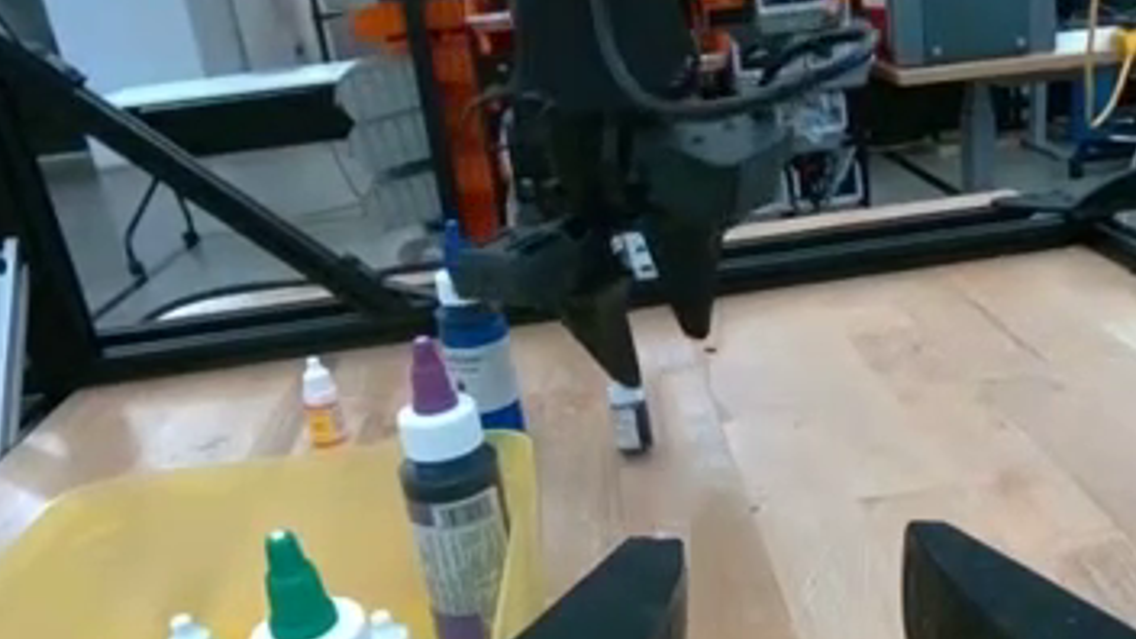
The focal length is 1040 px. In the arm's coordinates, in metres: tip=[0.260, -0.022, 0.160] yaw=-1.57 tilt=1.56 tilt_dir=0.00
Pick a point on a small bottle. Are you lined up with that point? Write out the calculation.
Small bottle: pixel (450, 459)
Going straight down, the gripper lands: below the image
Gap right in the image ≈ -0.104 m
Gap up in the image ≈ 0.222 m
Image right, in the arm's axes = (cos(yaw), sin(yaw)) = (cos(-1.57), sin(-1.57)) = (0.001, -1.000)
Image up, in the arm's axes = (-sin(yaw), cos(yaw)) = (1.000, 0.001)
Move = gap right × image right + gap up × image up = -0.104 × (0.001, -1.000) + 0.222 × (1.000, 0.001) = (0.222, 0.104) m
Goal = tip + move = (0.260, -0.022) + (0.222, 0.104) = (0.482, 0.082) m
Length of the move = √(0.222² + 0.104²) = 0.245 m
Lined up (within 0.02 m)? 0.245 ≥ 0.02, so no
